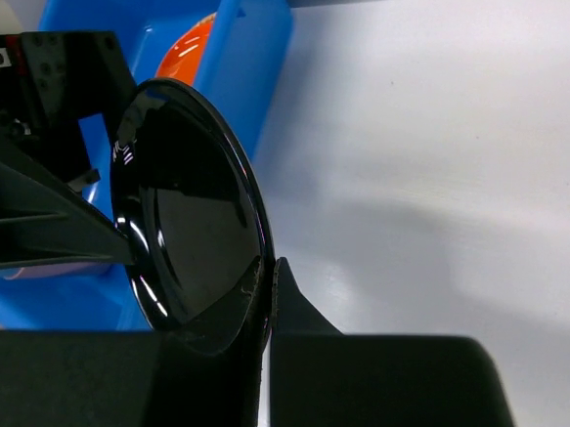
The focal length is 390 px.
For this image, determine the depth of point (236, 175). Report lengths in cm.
Estimated at 16.0 cm.
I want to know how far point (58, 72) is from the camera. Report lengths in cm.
About 21.9 cm from the camera.
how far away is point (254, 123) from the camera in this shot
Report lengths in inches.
It's roughly 18.4 in from the lens.
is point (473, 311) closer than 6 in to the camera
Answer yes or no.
no
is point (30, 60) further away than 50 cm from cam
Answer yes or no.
no
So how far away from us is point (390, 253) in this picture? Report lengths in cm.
38.5 cm.
